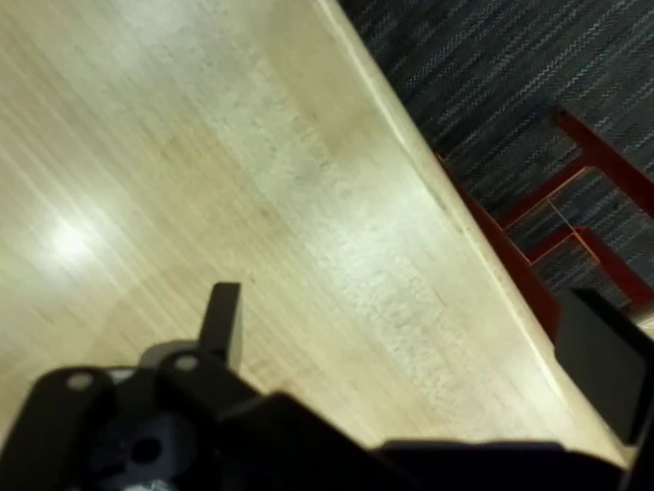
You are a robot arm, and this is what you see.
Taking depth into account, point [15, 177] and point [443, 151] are 1142 millimeters apart.
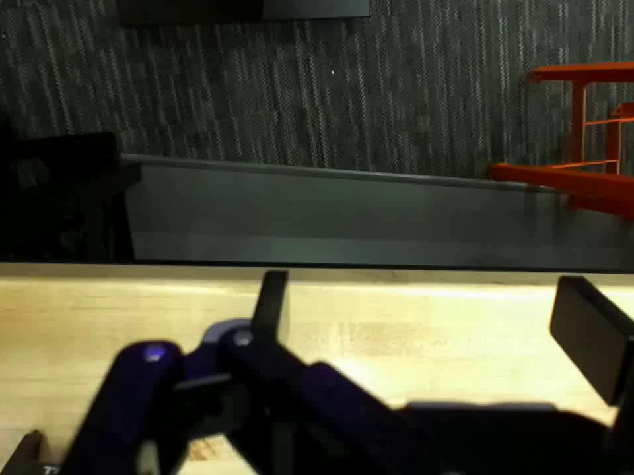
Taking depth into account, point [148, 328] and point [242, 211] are 1020 millimeters apart.
